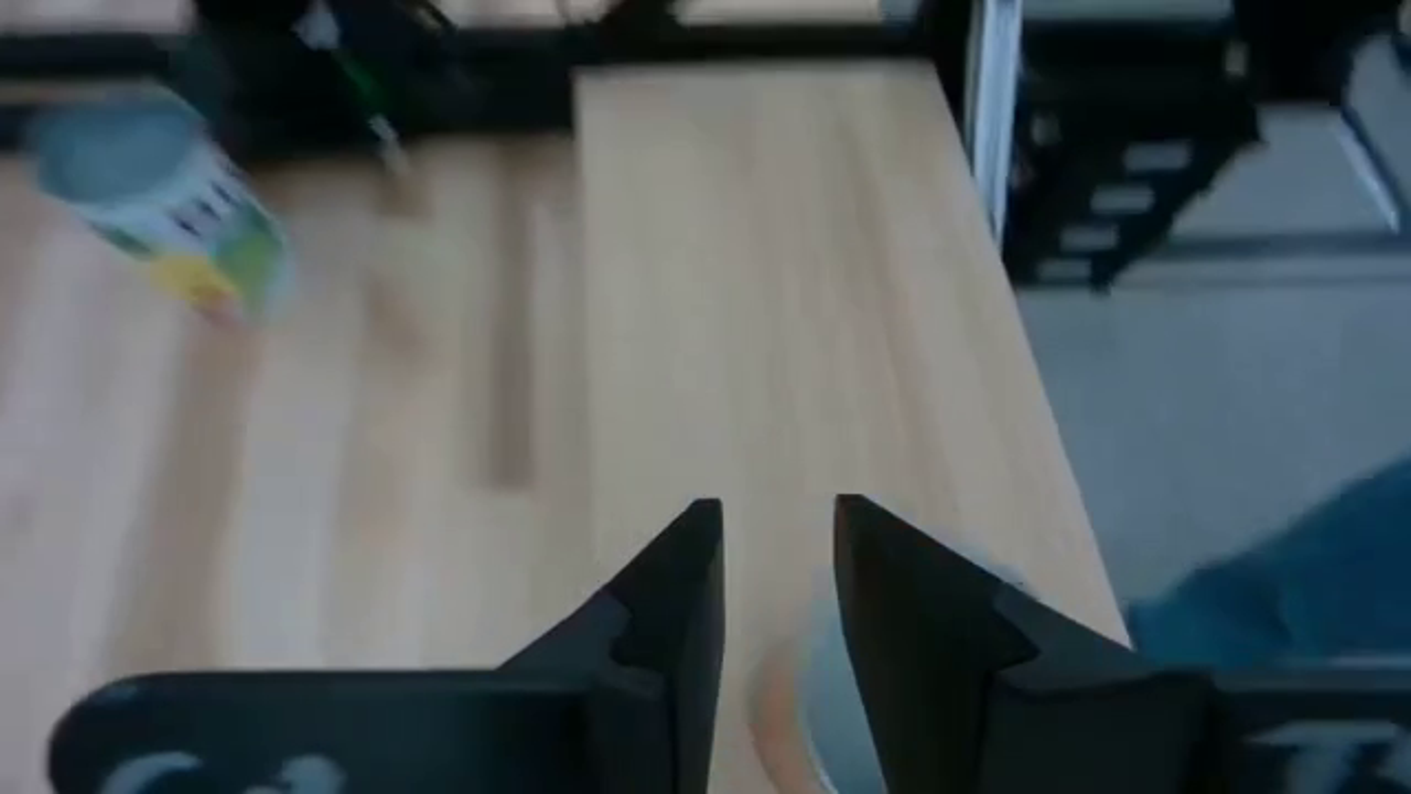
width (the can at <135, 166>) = 6.0 cm
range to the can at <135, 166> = 29.1 cm
